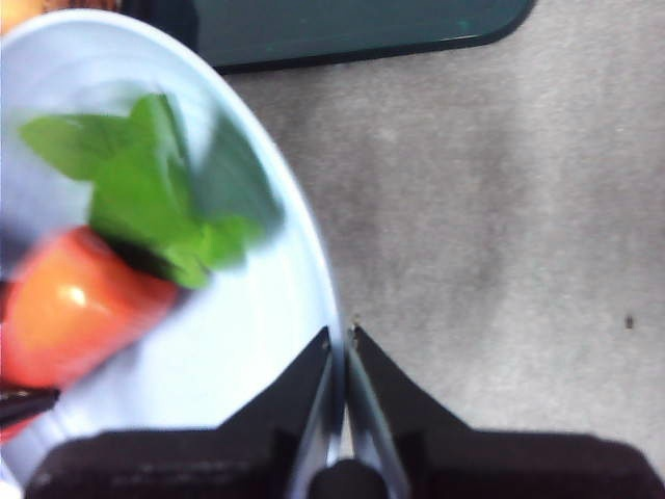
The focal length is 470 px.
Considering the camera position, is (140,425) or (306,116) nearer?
(140,425)

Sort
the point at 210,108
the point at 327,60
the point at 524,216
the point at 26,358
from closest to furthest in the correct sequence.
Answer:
the point at 210,108
the point at 26,358
the point at 524,216
the point at 327,60

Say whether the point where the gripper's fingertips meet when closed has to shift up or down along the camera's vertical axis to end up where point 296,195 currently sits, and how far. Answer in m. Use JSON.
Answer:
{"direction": "up", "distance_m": 0.043}

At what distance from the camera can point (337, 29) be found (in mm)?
256

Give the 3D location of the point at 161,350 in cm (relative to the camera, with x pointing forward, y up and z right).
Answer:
(18.3, -4.0, -7.0)

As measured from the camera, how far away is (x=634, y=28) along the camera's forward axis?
0.20 metres

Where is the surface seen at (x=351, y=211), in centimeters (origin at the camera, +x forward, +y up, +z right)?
(24.7, 1.9, 0.6)

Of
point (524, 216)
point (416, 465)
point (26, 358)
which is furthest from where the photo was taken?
point (524, 216)

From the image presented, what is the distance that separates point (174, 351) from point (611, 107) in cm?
20.5

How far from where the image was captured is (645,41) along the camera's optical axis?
0.642 ft

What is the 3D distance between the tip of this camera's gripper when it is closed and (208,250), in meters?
0.07

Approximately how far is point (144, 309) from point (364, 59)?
0.17m

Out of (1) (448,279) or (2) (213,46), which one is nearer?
(1) (448,279)

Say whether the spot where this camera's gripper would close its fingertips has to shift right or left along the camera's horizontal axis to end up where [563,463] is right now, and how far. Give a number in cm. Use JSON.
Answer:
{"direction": "right", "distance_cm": 2.5}

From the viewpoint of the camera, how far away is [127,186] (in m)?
0.17

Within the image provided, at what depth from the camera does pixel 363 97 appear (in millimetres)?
252

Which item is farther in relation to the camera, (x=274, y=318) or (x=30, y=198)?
(x=30, y=198)

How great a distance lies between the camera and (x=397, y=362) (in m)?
0.23

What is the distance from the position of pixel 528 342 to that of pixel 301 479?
5.94 inches

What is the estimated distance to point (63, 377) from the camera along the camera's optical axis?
0.604 feet

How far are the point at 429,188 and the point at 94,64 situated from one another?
0.15 m

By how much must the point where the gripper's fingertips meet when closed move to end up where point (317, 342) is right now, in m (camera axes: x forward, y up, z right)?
(-0.007, 0.006, -0.007)

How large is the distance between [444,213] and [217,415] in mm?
134

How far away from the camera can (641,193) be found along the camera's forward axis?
0.626ft

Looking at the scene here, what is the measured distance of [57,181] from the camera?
7.37 inches

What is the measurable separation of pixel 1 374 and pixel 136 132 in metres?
0.11

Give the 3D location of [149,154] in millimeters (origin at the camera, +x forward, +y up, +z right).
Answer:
(167, 33, -68)
